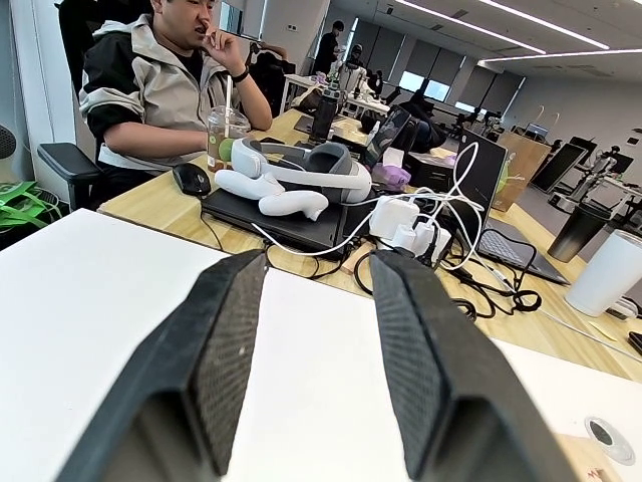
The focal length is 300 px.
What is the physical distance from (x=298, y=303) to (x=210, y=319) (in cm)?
33.8

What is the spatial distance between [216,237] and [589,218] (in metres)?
0.933

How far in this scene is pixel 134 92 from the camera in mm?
791

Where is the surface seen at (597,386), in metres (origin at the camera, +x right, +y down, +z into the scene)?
(0.402, 0.198, 0.437)

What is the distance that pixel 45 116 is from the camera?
1.148 m

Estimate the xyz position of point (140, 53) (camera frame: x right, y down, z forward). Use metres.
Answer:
(-0.462, -0.506, 0.789)

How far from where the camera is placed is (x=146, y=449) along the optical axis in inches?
1.94

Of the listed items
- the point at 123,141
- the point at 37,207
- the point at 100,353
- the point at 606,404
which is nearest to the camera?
the point at 100,353

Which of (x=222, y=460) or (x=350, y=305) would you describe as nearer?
(x=222, y=460)

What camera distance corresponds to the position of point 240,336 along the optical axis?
76 millimetres

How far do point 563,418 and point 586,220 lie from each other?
0.664m

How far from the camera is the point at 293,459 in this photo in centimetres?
24.4

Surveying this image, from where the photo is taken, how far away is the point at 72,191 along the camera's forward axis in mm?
773

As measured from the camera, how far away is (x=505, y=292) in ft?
1.922

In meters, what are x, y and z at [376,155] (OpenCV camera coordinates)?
(0.181, -0.296, 0.957)

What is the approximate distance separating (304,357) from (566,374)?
396 millimetres

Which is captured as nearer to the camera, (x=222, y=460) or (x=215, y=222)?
(x=222, y=460)

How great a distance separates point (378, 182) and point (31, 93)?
1311mm

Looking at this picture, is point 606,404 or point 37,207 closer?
point 606,404

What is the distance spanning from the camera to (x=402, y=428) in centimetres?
7.1

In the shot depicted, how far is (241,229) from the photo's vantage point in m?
0.516

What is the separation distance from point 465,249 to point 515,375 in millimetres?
654

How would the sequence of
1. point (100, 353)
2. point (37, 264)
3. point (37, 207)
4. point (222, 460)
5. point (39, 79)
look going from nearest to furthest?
point (222, 460)
point (100, 353)
point (37, 264)
point (39, 79)
point (37, 207)
